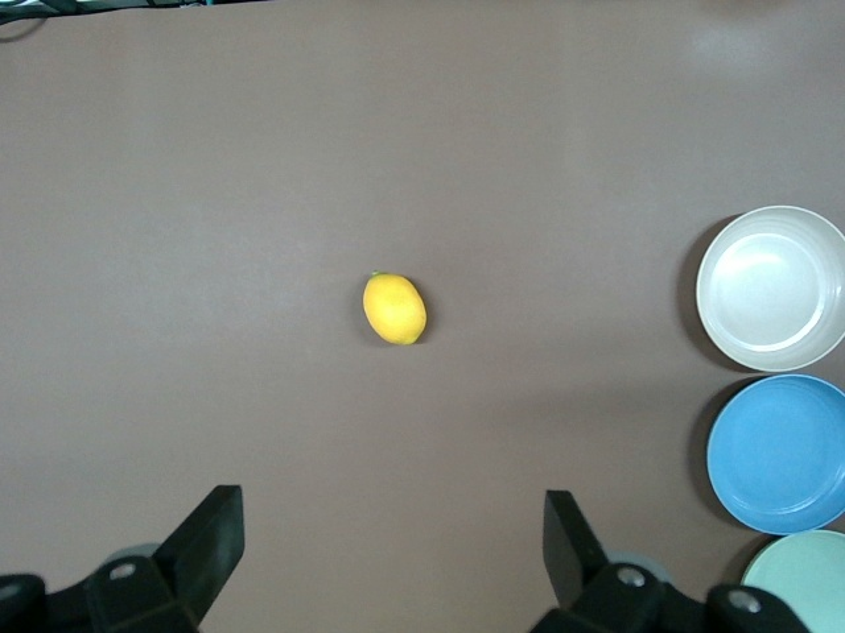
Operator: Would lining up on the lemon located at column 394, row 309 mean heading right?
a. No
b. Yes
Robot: a
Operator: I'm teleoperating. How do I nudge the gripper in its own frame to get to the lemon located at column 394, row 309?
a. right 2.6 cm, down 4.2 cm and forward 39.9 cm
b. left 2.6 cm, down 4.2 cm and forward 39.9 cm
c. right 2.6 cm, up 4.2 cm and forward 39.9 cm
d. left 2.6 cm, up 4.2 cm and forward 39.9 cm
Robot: d
